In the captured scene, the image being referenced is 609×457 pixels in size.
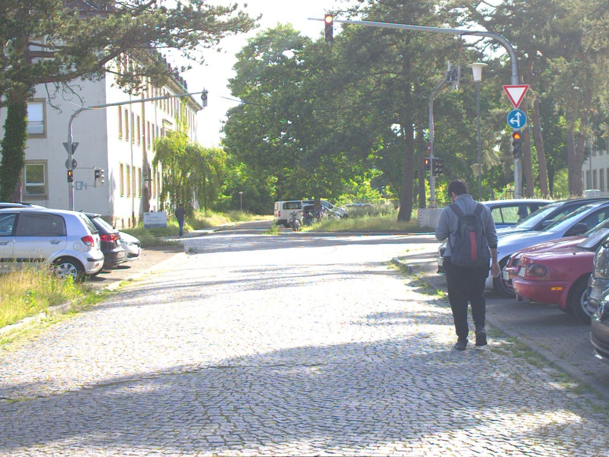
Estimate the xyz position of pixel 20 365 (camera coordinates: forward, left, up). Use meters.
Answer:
(12.82, 2.79, -1.34)

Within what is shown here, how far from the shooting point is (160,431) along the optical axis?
8514mm

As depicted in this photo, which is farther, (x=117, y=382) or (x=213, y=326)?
(x=213, y=326)

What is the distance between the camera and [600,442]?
330 inches

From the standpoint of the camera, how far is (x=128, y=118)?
77.4 meters

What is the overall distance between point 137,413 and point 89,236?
15.7 m

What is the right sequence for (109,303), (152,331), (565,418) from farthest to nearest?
(109,303) → (152,331) → (565,418)

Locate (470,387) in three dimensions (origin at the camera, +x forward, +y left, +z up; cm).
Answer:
(1072, -136, -130)

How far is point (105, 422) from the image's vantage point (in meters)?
9.04

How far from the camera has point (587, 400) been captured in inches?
406

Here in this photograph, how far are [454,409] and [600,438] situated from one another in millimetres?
1210

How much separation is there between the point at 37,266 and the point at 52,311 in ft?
19.7

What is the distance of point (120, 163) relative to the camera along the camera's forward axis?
73687 mm

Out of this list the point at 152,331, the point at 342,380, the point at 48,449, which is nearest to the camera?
the point at 48,449

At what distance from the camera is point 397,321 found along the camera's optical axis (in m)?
16.6

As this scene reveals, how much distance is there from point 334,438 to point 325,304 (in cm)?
1090

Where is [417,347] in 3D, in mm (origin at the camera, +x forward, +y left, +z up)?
(13634, -1182, -1229)

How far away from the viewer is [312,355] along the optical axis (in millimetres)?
12902

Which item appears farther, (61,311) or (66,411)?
(61,311)

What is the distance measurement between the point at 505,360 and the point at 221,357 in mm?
2788

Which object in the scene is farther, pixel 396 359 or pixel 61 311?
pixel 61 311

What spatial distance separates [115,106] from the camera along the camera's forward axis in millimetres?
64183

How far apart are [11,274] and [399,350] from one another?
10083 millimetres
